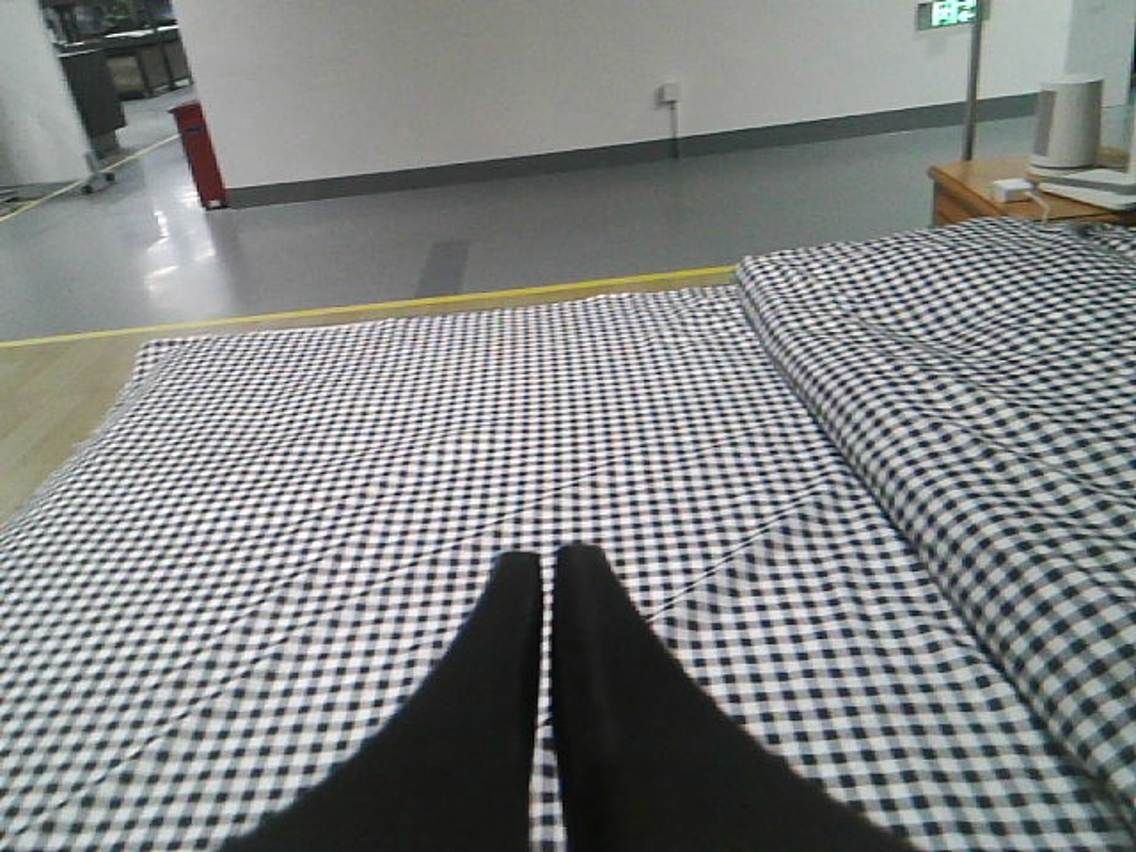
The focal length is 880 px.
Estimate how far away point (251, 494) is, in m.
1.049
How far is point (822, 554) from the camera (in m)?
0.823
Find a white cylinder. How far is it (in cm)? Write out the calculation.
Position in the image: (1067, 141)
Edge pixels: (1062, 168), (1074, 75)
Size in the image = √((1074 - 1062)² + (168 - 75)²) = 94 px
Physical size ≈ 18.1 cm
Distance from the camera = focal length · physical size / size in the image = 880 · 18.1 / 94 = 169.4 cm
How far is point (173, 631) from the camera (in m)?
0.837
